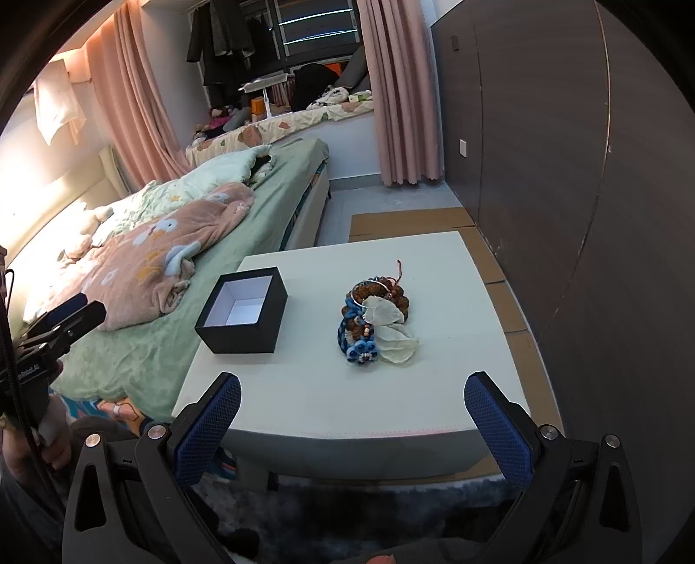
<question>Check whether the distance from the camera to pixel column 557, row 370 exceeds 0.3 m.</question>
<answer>Yes</answer>
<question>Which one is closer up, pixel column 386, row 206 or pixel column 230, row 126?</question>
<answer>Pixel column 386, row 206</answer>
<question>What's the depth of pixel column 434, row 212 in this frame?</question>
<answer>Roughly 1.44 m</answer>
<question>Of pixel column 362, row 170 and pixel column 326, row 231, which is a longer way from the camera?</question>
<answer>Pixel column 362, row 170</answer>
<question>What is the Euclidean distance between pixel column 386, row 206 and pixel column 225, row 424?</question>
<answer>Roughly 1.63 m</answer>
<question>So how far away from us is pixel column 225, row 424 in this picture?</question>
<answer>Roughly 0.09 m</answer>
